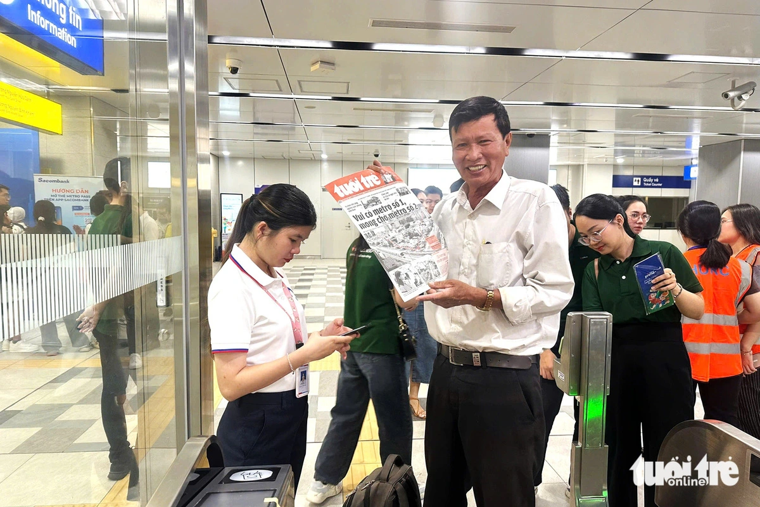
* **the lanyard at pixel x=289, y=298 distance from lens:** 1.64 m
* **far object the black handbag vs the young woman in white polo shirt at pixel x=265, y=332:** the black handbag
* **the black handbag at pixel x=404, y=334 to the id badge on lanyard at pixel x=295, y=325 dist:** 0.73 m
* **depth margin the spot at x=500, y=355 over the spot at x=26, y=106:** 0.77 m
* **farthest of the newspaper and the spot at x=391, y=337:** the spot at x=391, y=337
* **distant one of the id badge on lanyard at pixel x=295, y=325, the spot at x=80, y=245:** the id badge on lanyard at pixel x=295, y=325
